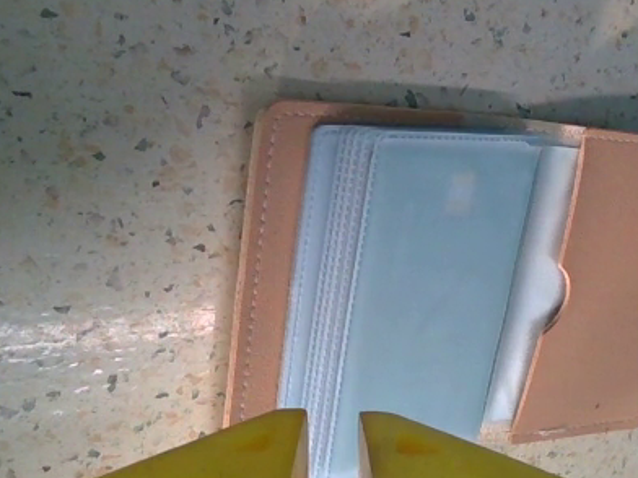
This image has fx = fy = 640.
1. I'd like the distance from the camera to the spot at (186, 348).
Looks like 0.149 metres.
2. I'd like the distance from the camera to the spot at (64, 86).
Looks like 0.117 metres.
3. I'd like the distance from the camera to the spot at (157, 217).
Looks like 0.134 metres.
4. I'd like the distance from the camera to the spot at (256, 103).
Looks like 0.137 metres.
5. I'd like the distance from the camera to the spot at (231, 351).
Looks like 0.150 metres.
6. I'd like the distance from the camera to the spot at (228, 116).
Looks like 0.135 metres.
